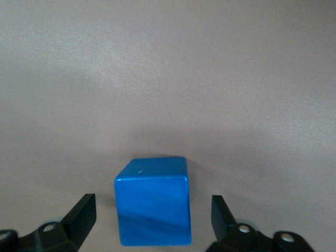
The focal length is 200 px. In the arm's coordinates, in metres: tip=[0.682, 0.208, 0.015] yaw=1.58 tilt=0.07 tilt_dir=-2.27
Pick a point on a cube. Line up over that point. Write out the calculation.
Cube: pixel (152, 208)
Where the gripper would land: (155, 200)
Gap right in the picture: about 0.002 m
Gap up in the picture: about 0.011 m (measured in the arm's xy plane; from this camera angle, the point appears below the landing spot)
Picture right, in the arm's axes = (cos(yaw), sin(yaw)) = (cos(1.58), sin(1.58)) = (-0.009, 1.000)
Picture up, in the arm's axes = (-sin(yaw), cos(yaw)) = (-1.000, -0.009)
Move = gap right * picture right + gap up * picture up = 0.002 * (-0.009, 1.000) + 0.011 * (-1.000, -0.009) = (-0.011, 0.002) m
New position = tip + move = (0.682, 0.208) + (-0.011, 0.002) = (0.671, 0.210) m
Length of the move = sqrt((-0.011)^2 + 0.002^2) = 0.011 m
Already lined up (within 0.02 m)? 0.011 < 0.02, so yes
